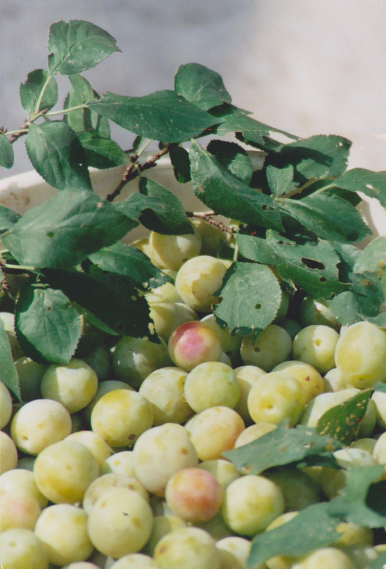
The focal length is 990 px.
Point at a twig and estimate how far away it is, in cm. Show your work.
Location: (135, 171)
Edge pixels: (106, 197), (168, 146)
Size in pixels = √((168 - 106)² + (197 - 146)²) = 80 px
Physical size ≈ 4.8 cm
Distance from the camera = focal length · physical size / size in pixels = 990 · 4.8 / 80 = 59.4 cm
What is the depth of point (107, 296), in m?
0.503
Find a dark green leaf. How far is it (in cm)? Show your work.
Location: (154, 115)
Edge pixels: (88, 104), (211, 124)
Size in pixels = √((211 - 88)² + (124 - 104)²) = 125 px
Physical size ≈ 6.8 cm
Distance from the camera = focal length · physical size / size in pixels = 990 · 6.8 / 125 = 53.9 cm
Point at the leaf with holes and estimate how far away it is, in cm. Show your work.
Location: (282, 449)
Edge pixels: (225, 457), (337, 440)
Size in pixels = √((337 - 225)² + (457 - 440)²) = 113 px
Physical size ≈ 5.0 cm
Distance from the camera = focal length · physical size / size in pixels = 990 · 5.0 / 113 = 43.8 cm
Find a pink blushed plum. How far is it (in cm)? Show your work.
Location: (193, 495)
Edge pixels: (168, 481), (218, 508)
Size in pixels = √((218 - 168)² + (508 - 481)²) = 57 px
Physical size ≈ 2.5 cm
Distance from the camera = focal length · physical size / size in pixels = 990 · 2.5 / 57 = 43.4 cm
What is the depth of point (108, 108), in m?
0.540
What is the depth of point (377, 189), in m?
0.567
